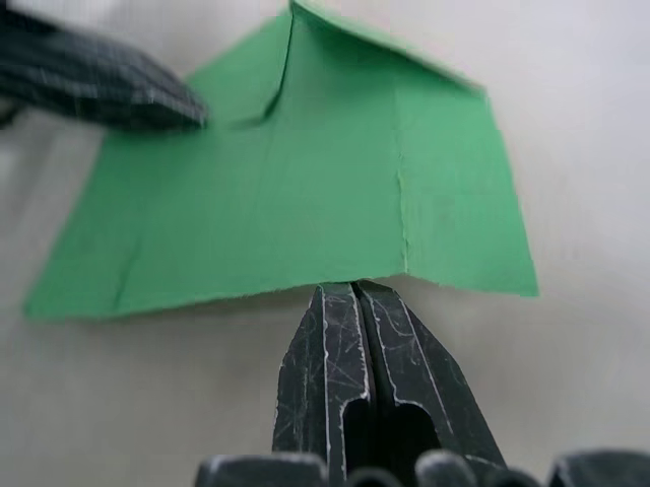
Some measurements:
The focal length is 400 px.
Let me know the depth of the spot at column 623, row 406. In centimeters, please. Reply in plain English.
Seen from the camera, the spot at column 623, row 406 lies at a depth of 8.2 centimeters.
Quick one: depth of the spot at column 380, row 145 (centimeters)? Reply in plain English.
Looking through the camera, the spot at column 380, row 145 is about 11.1 centimeters away.
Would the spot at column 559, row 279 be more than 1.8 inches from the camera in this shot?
Yes
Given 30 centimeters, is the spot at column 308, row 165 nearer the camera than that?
Yes
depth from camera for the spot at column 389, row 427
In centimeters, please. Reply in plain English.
In camera coordinates, the spot at column 389, row 427 has a depth of 6.1 centimeters.
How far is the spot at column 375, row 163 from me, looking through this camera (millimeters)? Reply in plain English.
In camera coordinates, the spot at column 375, row 163 has a depth of 109 millimeters.
